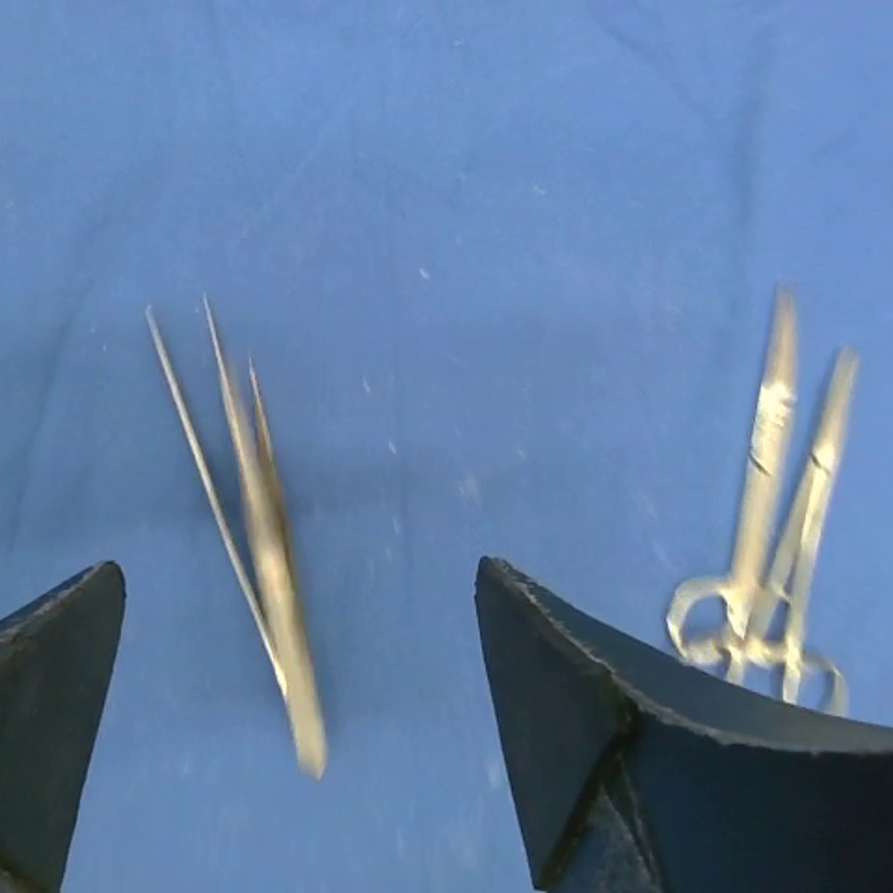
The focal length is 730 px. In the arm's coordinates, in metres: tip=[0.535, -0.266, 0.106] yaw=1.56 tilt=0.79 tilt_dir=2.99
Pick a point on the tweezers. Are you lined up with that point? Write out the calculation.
Tweezers: pixel (265, 559)
Going straight down, the gripper lands at: (274, 514)
Error right in the picture ≈ -0.004 m
Error up in the picture ≈ -0.014 m
Picture right, in the arm's axes = (cos(yaw), sin(yaw)) = (cos(1.56), sin(1.56)) = (0.011, 1.000)
Picture up, in the arm's axes = (-sin(yaw), cos(yaw)) = (-1.000, 0.011)
Move = error right · picture right + error up · picture up = -0.004 · (0.011, 1.000) + (-0.014) · (-1.000, 0.011) = (0.014, -0.004) m
New position = tip + move = (0.535, -0.266) + (0.014, -0.004) = (0.549, -0.270) m
Length of the move = √(0.014² + (-0.004)²) = 0.015 m
Lined up (within 0.02 m)? 0.015 < 0.02, so yes
